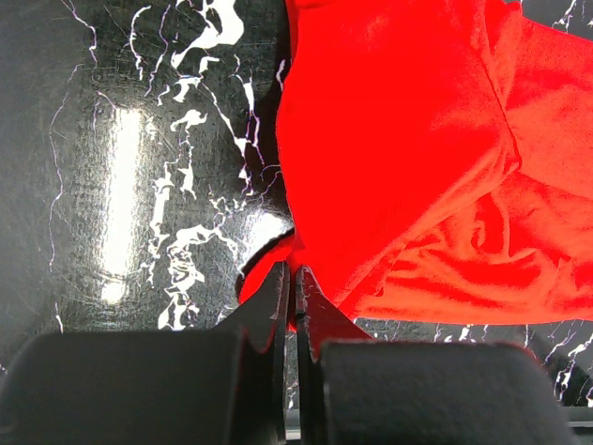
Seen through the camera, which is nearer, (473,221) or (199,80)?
(199,80)

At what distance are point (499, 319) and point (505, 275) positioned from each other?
55 mm

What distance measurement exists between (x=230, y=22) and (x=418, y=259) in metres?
0.214

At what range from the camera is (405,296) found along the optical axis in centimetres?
29.9

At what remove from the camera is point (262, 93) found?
9.30 inches

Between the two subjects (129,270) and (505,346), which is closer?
(505,346)

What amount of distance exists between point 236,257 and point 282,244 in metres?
0.035

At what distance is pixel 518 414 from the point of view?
2.9 cm

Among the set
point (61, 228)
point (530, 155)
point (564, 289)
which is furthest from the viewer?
point (564, 289)

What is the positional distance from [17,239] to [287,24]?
21.5cm

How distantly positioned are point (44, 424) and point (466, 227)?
0.979ft

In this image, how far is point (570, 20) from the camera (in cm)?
27.3

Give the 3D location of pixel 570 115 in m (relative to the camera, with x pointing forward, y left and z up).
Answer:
(0.287, -0.218, 0.085)

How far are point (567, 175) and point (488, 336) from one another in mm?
165

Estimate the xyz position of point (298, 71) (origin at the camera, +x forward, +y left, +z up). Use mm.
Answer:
(221, -1, 91)

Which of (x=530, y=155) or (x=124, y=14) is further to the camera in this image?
(x=530, y=155)

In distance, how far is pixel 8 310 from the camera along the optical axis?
238 millimetres

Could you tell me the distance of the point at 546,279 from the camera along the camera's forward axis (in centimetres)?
30.7

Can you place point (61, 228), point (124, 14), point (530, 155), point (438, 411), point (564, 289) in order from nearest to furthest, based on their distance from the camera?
1. point (438, 411)
2. point (124, 14)
3. point (61, 228)
4. point (530, 155)
5. point (564, 289)

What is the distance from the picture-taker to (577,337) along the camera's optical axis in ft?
1.259

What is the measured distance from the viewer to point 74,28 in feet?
0.664

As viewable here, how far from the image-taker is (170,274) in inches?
10.12

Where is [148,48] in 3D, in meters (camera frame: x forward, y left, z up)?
(0.214, 0.086, 0.102)
